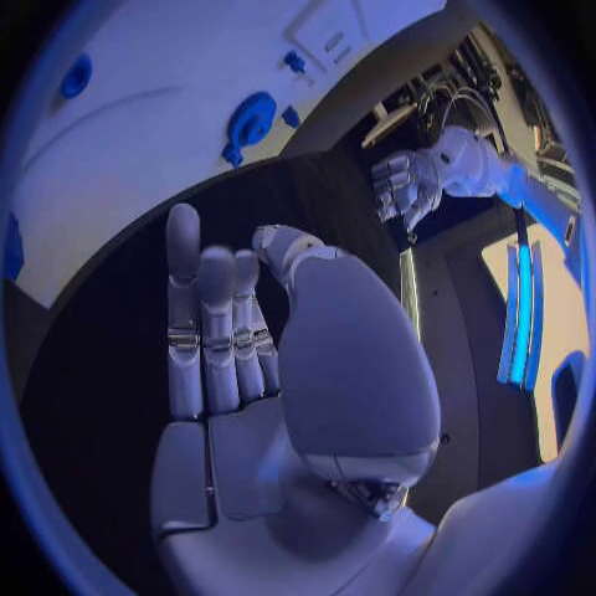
The estimated depth of the surface at (152,195) from the camera is 12.1 centimeters.
The estimated distance from the surface at (320,124) to the surface at (359,201) is 140.1 centimeters.
The camera is separated from the surface at (381,255) by 162.9 centimeters.
